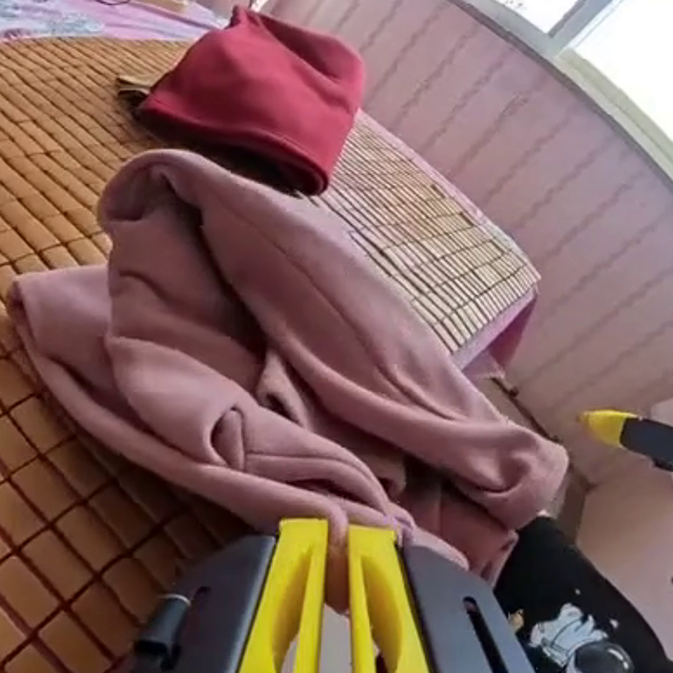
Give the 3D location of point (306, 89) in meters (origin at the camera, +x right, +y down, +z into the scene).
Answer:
(-0.039, -0.333, 0.635)

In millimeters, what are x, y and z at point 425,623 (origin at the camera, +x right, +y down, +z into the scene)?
(17, 51, 77)

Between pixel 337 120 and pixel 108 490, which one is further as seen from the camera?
pixel 337 120

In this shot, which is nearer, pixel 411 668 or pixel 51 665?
pixel 411 668

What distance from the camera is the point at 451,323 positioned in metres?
0.603

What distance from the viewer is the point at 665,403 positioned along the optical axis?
4.437ft

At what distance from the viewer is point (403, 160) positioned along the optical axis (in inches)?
38.80

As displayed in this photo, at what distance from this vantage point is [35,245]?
35.7 cm

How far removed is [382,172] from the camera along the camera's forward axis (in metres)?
0.862

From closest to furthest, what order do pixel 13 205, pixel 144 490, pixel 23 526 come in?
1. pixel 23 526
2. pixel 144 490
3. pixel 13 205

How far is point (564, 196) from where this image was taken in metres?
1.429

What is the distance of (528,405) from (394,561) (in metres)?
1.683

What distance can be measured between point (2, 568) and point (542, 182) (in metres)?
1.600

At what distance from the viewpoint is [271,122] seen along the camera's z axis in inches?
22.34

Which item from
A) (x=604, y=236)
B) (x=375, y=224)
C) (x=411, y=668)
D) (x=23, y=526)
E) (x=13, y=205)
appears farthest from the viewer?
(x=604, y=236)

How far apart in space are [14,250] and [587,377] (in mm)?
1598

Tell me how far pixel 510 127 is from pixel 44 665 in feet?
5.452

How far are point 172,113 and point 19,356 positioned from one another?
37.5 centimetres

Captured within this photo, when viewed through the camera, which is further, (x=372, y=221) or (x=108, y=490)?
(x=372, y=221)

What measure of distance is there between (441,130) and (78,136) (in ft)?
4.208

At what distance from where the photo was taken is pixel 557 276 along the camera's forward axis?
4.896ft

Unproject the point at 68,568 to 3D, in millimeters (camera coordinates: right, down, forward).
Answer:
(-142, 109, 211)

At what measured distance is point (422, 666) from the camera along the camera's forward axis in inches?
2.67
